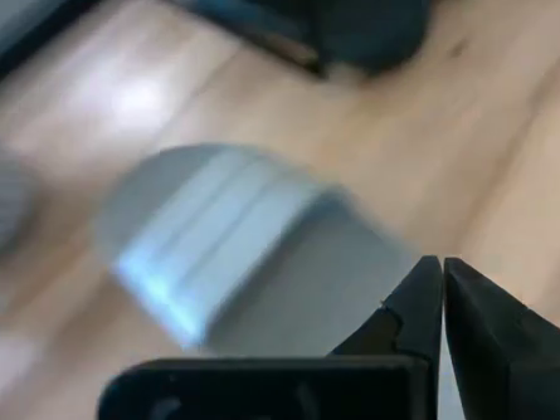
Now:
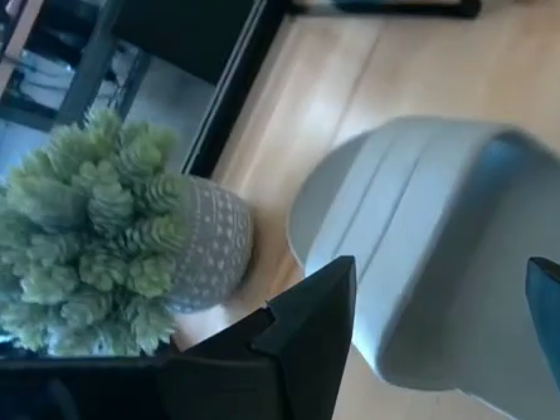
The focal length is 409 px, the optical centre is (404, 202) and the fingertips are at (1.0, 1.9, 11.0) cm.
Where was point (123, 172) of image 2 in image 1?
out of view
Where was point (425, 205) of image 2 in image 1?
[256, 236]
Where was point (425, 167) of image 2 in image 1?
[265, 204]
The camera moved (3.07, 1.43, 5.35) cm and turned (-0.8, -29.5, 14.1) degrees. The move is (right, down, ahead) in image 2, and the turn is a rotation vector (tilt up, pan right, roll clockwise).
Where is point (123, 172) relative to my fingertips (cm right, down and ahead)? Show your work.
In image 1: out of view, so can't triangulate
Estimated depth ≈ 22.0 cm
Right of the camera ≈ -15.3 cm
Down from the camera ≈ -1.6 cm
From the fingertips = (right, down, depth) - fingertips = (-15.3, -1.6, 22.0) - (1.0, 1.9, 11.0) = (-16.3, -3.5, 11.0) cm
Would closing now pinch that exact spot? no
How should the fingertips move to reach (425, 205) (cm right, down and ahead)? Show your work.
In image 1: (256, 236)
Lens distortion: small
With the camera's turn undone = (256, 236) rotated by (0.8, 29.5, -14.1) degrees = (483, 237)
Disparity in x = 483 - 425 = 58 px
Pixels from centre = 483 - 404 = 79 px
Depth = (focal length * move right - pixels from centre * move ahead) / disparity = (409 * 3.07 - 79 * 5.35) / 58 = (1255.63 - 422.65) / 58 = 832.98 / 58 = 14.4 cm
Right of the camera = (x - centre x) * depth / focal length = (425 - 404) * 14.4 / 409 = 0.7 cm
Down from the camera = (y - centre y) * depth / focal length = (205 - 202) * 14.4 / 409 = 0.1 cm
From the fingertips = (right, down, depth) - fingertips = (0.7, 0.1, 14.4) - (1.0, 1.9, 11.0) = (-0.3, -1.8, 3.4) cm
Would closing now pinch that exact spot? no
